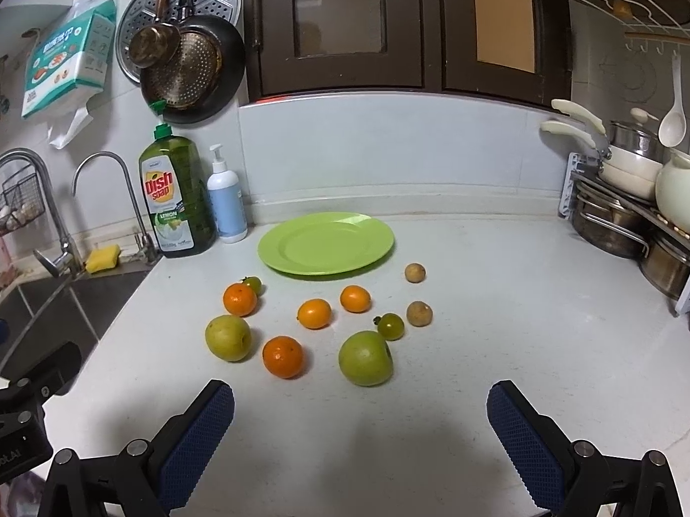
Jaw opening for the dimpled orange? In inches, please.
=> Approximately 1.6 inches.
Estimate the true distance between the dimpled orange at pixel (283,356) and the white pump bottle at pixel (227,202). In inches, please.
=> They're about 14.0 inches apart.
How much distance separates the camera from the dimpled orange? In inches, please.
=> I'd estimate 10.8 inches.
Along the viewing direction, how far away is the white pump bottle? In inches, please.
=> Close to 19.7 inches.
